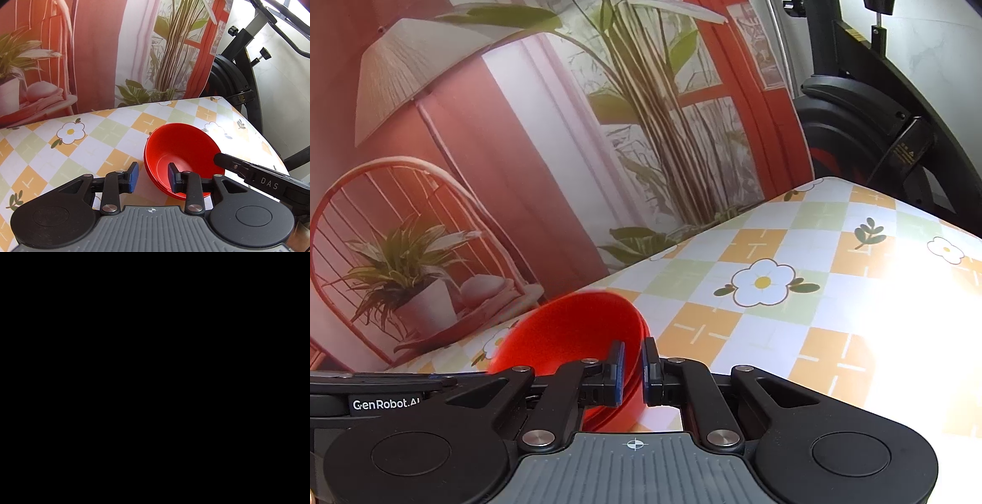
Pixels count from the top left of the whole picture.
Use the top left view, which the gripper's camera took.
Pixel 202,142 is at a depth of 20.9 centimeters.
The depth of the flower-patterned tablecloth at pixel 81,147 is 22.5 centimeters.
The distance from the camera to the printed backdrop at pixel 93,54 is 29.4 centimeters.
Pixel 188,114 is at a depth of 34.2 centimeters.
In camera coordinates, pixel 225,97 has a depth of 61.6 centimeters.
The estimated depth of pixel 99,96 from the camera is 39.6 centimeters.
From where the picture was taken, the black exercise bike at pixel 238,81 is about 53.3 centimeters away.
